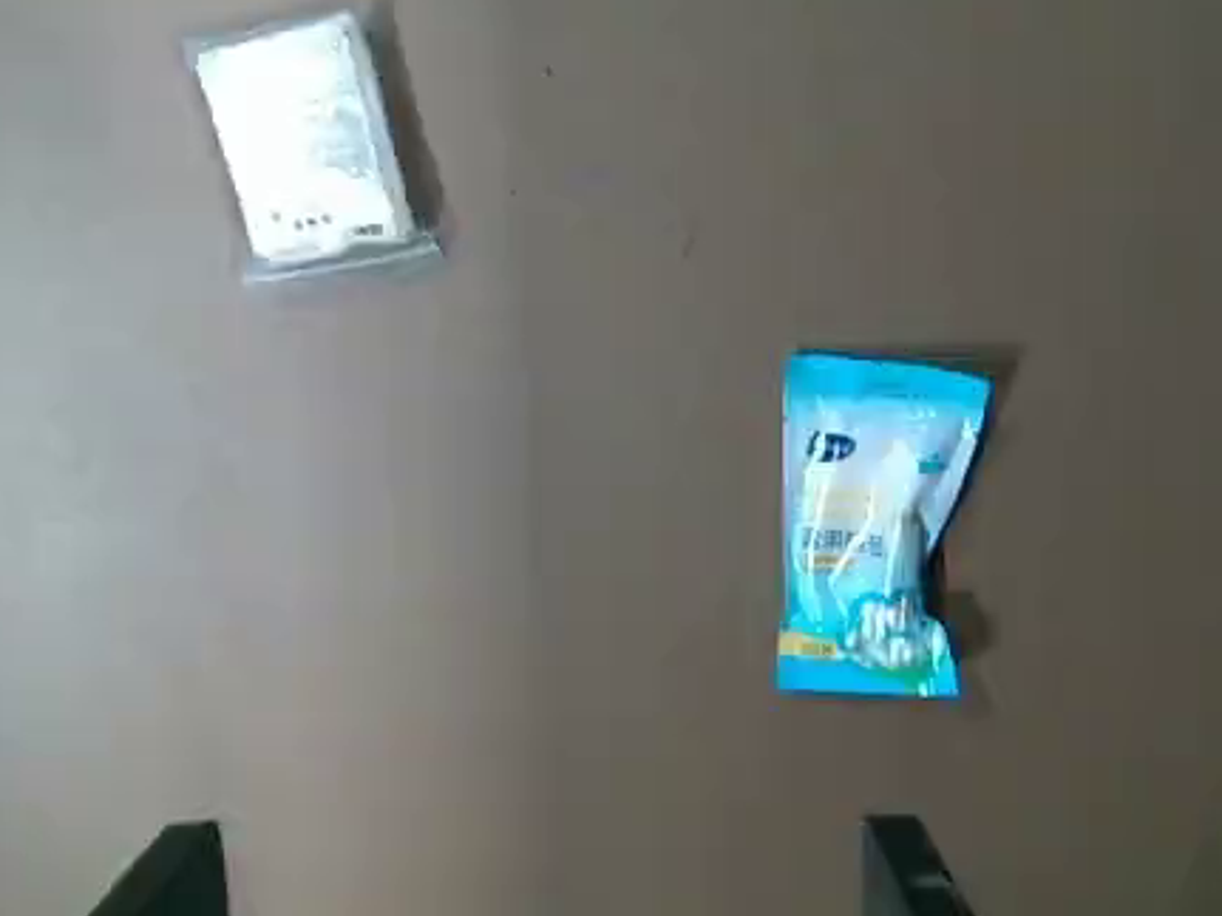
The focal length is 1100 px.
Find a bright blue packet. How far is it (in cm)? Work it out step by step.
Pixel: (874, 517)
Opposite edges: (876, 697), (890, 357)
Size in the image = sqrt((890 - 876)^2 + (697 - 357)^2) = 340 px
True size ≈ 17.3 cm
Distance from the camera = focal length * true size / size in the image = 1100 * 17.3 / 340 = 56.0 cm
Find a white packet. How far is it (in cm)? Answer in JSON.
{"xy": [313, 143], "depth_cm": 48.1}
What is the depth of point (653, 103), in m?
0.492
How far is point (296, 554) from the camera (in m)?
0.565
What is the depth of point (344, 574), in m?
0.568
